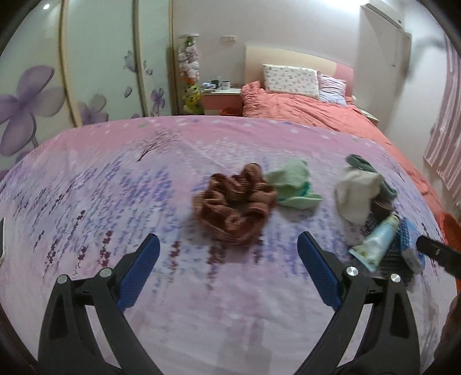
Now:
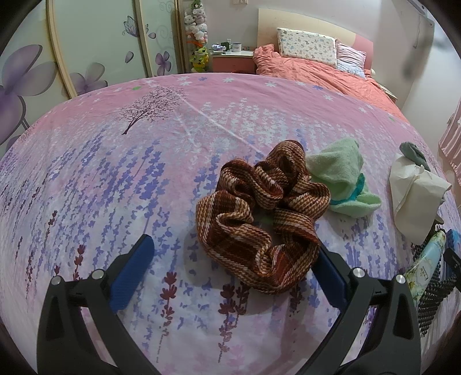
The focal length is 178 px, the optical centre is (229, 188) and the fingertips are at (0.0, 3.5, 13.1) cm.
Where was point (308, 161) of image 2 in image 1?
[265, 175]
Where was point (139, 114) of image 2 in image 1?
[148, 147]
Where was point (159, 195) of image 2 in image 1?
[168, 199]
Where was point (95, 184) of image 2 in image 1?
[119, 193]
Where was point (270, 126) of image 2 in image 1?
[243, 156]
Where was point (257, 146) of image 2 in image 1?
[233, 170]
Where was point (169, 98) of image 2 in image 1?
[170, 136]
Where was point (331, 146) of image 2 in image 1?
[284, 165]
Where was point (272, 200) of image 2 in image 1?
[238, 194]
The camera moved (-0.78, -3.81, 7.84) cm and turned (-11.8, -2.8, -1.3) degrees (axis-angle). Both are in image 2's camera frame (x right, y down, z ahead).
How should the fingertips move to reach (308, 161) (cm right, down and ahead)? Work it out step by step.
In image 1: (265, 175)
Lens distortion: too large to triangulate
Depth ~ 14.0 cm
Right of the camera ~ 6.8 cm
Down from the camera ~ -2.3 cm
Offset = (right, down, depth) - fingertips = (6.8, -2.3, 14.0) - (0.0, 3.5, 13.1) = (6.8, -5.8, 0.9) cm
Would the fingertips close on that exact spot? no
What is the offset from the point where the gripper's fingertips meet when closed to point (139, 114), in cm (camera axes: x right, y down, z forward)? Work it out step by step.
In image 1: (148, 147)
Lens distortion: too large to triangulate
Depth ~ 21.5 cm
Right of the camera ~ -13.0 cm
Down from the camera ~ -10.7 cm
Offset = (right, down, depth) - fingertips = (-13.0, -10.7, 21.5) - (0.0, 3.5, 13.1) = (-13.0, -14.2, 8.4) cm
Would the fingertips close on that exact spot? no
